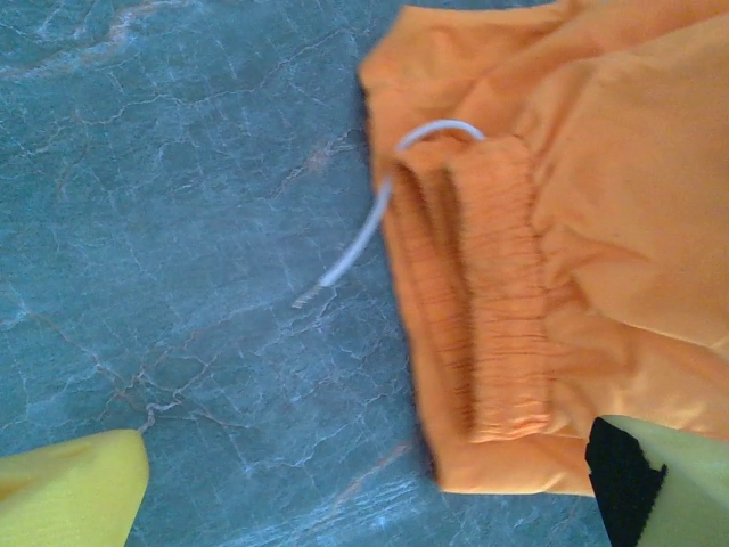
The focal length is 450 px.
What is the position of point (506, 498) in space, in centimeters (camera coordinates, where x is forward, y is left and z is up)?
(27.5, -9.1, -13.8)

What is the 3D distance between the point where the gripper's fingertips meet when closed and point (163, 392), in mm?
142

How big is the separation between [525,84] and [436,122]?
0.058 meters

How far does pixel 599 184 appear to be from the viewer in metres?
0.226

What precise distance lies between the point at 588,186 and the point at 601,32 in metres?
0.096

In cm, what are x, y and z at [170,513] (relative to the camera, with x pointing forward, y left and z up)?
(19.7, 8.4, -10.6)

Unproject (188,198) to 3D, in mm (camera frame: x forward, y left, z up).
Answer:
(218, 83, 37)

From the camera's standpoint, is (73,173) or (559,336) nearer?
(73,173)

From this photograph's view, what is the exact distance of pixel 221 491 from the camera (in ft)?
0.680

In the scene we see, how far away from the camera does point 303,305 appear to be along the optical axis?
23.6cm

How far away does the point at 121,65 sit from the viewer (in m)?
0.212

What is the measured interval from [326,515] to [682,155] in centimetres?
25.4

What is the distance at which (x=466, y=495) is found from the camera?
0.263m

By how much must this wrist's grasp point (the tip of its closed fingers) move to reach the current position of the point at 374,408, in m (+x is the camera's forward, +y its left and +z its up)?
(0.152, -0.007, -0.039)

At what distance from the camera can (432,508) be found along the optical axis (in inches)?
9.94

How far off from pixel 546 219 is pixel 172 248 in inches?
7.24

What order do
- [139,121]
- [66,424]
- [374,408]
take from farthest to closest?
1. [374,408]
2. [139,121]
3. [66,424]

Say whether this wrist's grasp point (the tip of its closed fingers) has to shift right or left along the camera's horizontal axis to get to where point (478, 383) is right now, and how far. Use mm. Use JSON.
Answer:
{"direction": "right", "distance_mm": 61}

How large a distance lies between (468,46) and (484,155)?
3.36 inches

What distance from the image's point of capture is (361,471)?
0.237 m

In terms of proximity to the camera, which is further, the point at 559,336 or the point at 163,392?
the point at 559,336

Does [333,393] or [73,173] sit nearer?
[73,173]

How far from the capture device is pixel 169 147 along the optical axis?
0.217 metres

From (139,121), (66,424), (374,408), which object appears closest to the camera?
(66,424)

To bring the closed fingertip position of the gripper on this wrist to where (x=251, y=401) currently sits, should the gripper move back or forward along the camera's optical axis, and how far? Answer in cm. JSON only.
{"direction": "forward", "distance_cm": 12.4}

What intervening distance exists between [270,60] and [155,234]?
0.378 ft

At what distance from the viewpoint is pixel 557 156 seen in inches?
8.96
